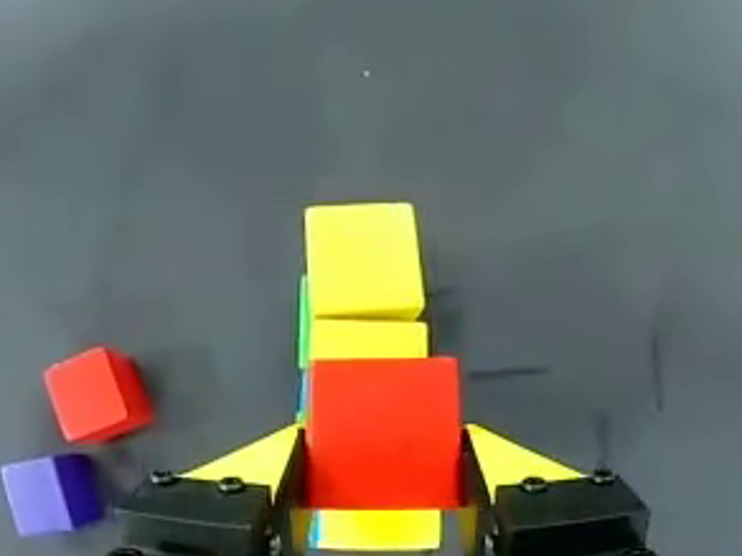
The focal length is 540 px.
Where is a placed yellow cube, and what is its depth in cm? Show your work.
Pixel: (331, 338)
Opposite edges: (308, 341), (428, 341)
Apparent size = 428 − 308 = 120 px
Physical size ≈ 3.0 cm
Depth = focal length × physical size / apparent size = 540 × 3.0 / 120 = 13.5 cm
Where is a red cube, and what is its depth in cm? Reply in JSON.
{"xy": [382, 420], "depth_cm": 10.2}
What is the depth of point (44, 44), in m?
0.258
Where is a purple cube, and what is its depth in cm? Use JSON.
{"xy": [49, 491], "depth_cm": 15.6}
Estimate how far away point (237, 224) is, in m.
0.234
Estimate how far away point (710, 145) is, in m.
0.281
